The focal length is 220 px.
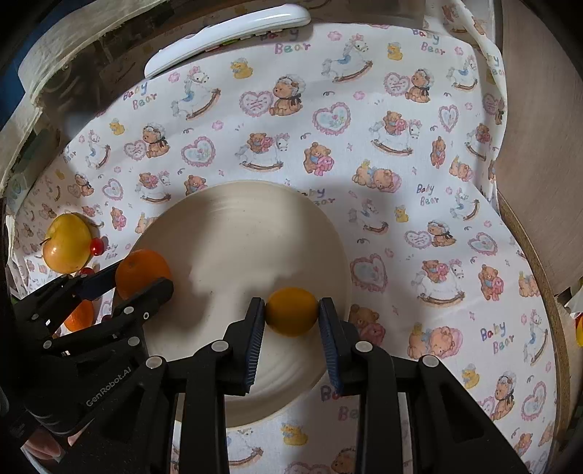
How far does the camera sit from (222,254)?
17.8 cm

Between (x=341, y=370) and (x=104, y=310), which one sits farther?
(x=104, y=310)

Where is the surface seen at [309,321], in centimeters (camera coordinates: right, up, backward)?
(1.0, -4.1, -11.5)

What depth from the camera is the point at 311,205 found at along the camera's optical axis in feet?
0.529

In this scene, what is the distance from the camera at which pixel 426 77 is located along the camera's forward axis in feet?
0.456

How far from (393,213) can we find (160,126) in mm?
240

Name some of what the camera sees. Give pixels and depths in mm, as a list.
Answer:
- orange (142, 272): 142 mm
- small yellow-orange fruit (291, 310): 115 mm

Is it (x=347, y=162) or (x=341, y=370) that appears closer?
(x=341, y=370)

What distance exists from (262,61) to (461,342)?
26.1 centimetres

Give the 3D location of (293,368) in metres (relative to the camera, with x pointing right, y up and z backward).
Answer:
(0.001, -0.074, -0.121)

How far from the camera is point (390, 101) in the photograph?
163 mm

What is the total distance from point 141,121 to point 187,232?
0.120 meters

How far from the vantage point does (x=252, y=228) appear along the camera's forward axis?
184 millimetres

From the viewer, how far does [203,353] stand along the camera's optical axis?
69mm

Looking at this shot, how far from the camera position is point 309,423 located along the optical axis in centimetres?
10.6

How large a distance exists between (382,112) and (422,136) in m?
0.047

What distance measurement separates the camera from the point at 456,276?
0.477ft
